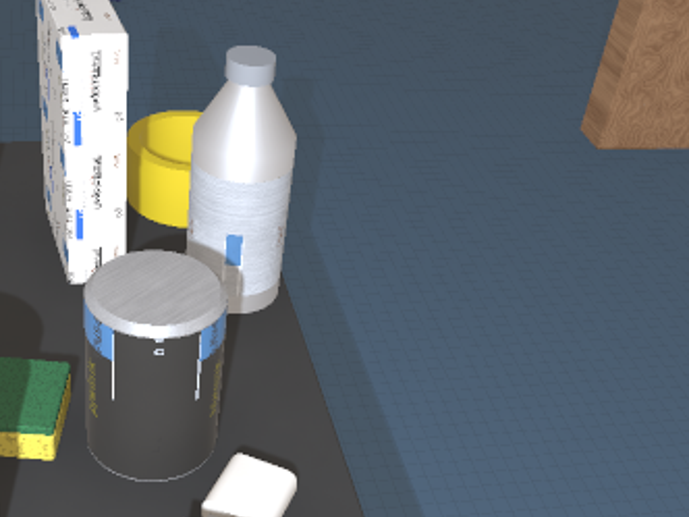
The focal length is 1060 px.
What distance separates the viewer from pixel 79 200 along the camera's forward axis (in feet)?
2.240

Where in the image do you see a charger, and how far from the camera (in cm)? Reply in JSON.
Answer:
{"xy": [250, 497], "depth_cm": 55.4}

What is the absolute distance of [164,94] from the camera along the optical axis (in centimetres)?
292.3

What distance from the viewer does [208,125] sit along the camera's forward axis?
2.154 feet

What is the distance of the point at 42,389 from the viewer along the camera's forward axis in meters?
0.591

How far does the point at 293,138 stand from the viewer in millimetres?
674

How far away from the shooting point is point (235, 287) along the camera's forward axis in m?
0.703
